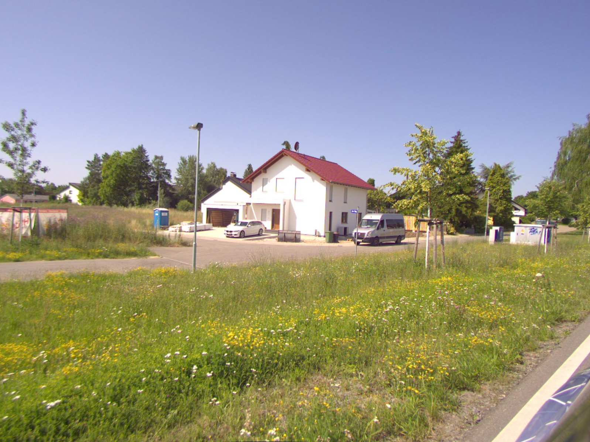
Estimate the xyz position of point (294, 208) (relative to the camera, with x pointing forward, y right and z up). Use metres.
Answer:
(36.52, -0.11, 1.19)

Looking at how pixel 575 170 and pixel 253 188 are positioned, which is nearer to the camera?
pixel 253 188

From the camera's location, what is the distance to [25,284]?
8507mm

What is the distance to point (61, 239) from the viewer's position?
17916 millimetres

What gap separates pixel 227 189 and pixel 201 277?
211 feet

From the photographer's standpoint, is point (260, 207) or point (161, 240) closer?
point (161, 240)

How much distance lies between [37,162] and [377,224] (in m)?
23.5

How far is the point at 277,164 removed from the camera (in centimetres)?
3758

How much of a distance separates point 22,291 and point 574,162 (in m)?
67.2

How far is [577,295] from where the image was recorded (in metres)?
7.37

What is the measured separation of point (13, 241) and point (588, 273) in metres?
19.5

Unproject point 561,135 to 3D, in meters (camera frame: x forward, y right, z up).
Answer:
(57.15, 39.23, 12.22)

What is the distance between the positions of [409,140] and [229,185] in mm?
64036

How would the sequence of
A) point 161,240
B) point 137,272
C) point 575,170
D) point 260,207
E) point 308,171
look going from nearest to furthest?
point 137,272, point 161,240, point 308,171, point 260,207, point 575,170

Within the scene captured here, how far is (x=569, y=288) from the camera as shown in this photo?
7648 millimetres

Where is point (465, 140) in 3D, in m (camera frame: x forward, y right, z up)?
(51.75, 23.11, 10.53)

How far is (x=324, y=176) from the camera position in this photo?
111 feet

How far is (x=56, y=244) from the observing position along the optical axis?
16.8 metres

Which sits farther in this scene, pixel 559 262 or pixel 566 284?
pixel 559 262

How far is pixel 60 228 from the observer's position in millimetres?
18666

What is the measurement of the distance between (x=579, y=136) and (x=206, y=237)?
175ft

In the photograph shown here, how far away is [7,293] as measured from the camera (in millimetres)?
7295

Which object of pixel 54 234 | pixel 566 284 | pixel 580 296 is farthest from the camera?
pixel 54 234
